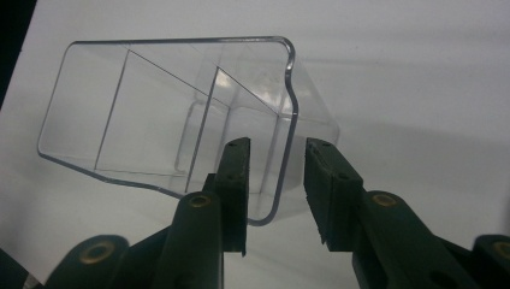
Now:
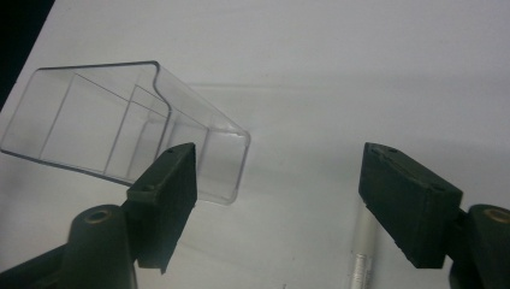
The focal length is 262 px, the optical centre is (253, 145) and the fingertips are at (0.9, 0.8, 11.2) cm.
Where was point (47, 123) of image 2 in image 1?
[100, 122]
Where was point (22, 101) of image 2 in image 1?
[59, 89]
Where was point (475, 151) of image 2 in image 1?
out of view
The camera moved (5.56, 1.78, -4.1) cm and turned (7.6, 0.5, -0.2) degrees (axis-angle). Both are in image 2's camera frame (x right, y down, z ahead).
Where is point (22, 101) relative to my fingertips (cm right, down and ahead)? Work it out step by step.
Same point in image 1: (59, 89)
Lens distortion: small
With the camera's turn undone = (59, 89) rotated by (-7.6, -0.5, 0.2) degrees = (59, 124)
Shift in x = 59 - 22 = 37 px
Pixels from centre = 59 - 253 = -194 px
Depth = (focal length * move right - pixels from centre * move ahead) / shift = (262 * 5.56 - (-194) * (-4.1)) / 37 = (1456.72 - 795.4) / 37 = 661.32 / 37 = 17.9 cm
Right of the camera ≈ -16.0 cm
Down from the camera ≈ -3.0 cm
From the fingertips = (right, down, depth) - fingertips = (-16.0, -3.0, 17.9) - (0.9, 0.8, 11.2) = (-16.9, -3.8, 6.7) cm
Would the fingertips close on that exact spot? no
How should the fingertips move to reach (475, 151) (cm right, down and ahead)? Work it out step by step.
Same point in image 1: out of view, so can't triangulate
Estimated depth ≈ 14.4 cm
Right of the camera = (x - centre x) * depth / focal length = (475 - 253) * 14.4 / 262 = 12.2 cm
Down from the camera = (y - centre y) * depth / focal length = (151 - 145) * 14.4 / 262 = 0.3 cm
From the fingertips = (right, down, depth) - fingertips = (12.2, 0.3, 14.4) - (0.9, 0.8, 11.2) = (11.3, -0.5, 3.2) cm
Would the fingertips close on that exact spot? no
